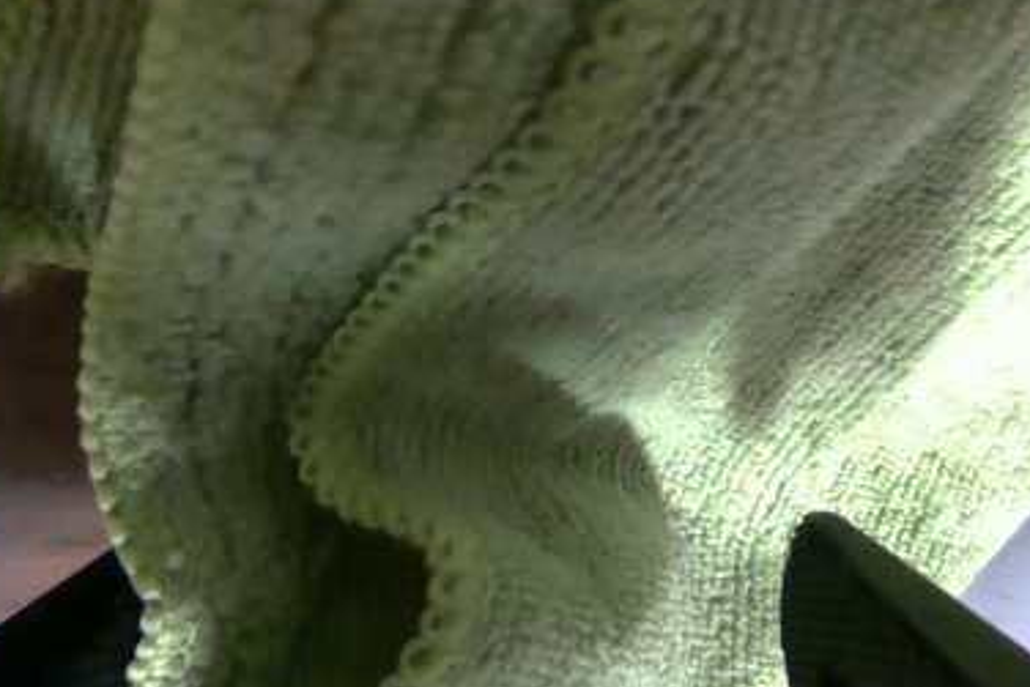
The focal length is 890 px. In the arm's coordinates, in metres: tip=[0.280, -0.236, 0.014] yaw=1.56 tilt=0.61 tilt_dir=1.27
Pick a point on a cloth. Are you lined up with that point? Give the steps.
Cloth: at (710, 157)
Where the gripper would land if lowered straight down: (485, 554)
Gap right in the image ≈ 0.028 m
Gap up in the image ≈ 0.038 m
Image right, in the arm's axes = (cos(yaw), sin(yaw)) = (cos(1.56), sin(1.56)) = (0.011, 1.000)
Image up, in the arm's axes = (-sin(yaw), cos(yaw)) = (-1.000, 0.011)
Move = gap right × image right + gap up × image up = 0.028 × (0.011, 1.000) + 0.038 × (-1.000, 0.011) = (-0.038, 0.028) m
Goal = tip + move = (0.280, -0.236) + (-0.038, 0.028) = (0.242, -0.208) m
Distance to move = √((-0.038)² + 0.028²) = 0.047 m
Lined up (within 0.02 m)? 0.047 ≥ 0.02, so no
